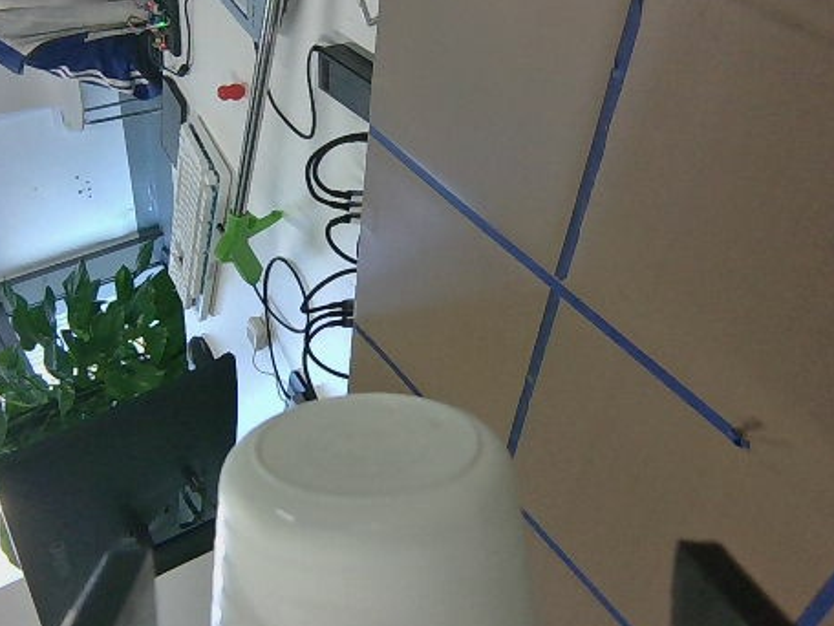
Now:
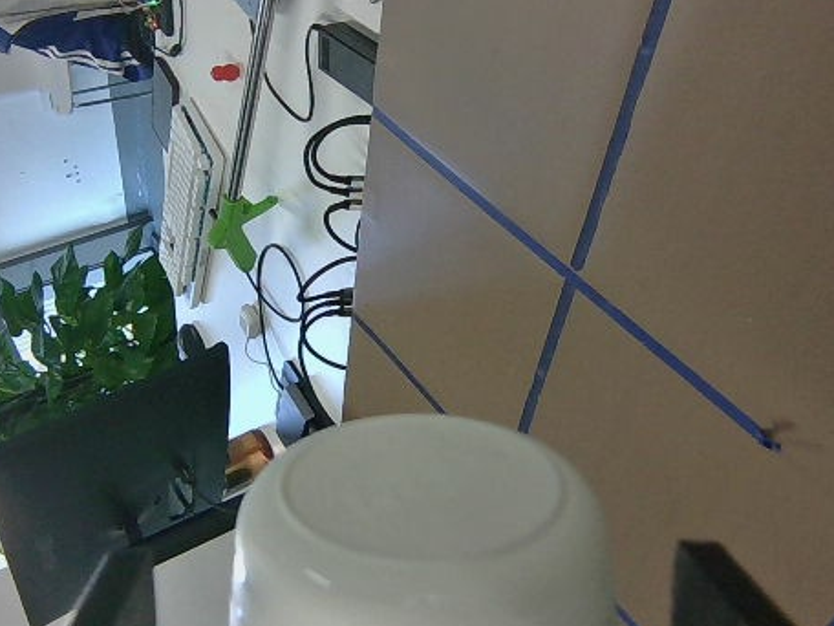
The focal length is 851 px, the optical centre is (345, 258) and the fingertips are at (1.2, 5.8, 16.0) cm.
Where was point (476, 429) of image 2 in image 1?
[419, 403]
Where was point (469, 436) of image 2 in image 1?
[412, 408]
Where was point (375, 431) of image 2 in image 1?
[337, 405]
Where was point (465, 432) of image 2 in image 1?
[409, 405]
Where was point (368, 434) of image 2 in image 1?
[331, 407]
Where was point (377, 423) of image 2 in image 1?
[340, 400]
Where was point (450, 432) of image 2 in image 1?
[398, 405]
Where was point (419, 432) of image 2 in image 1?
[373, 406]
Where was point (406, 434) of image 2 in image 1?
[362, 407]
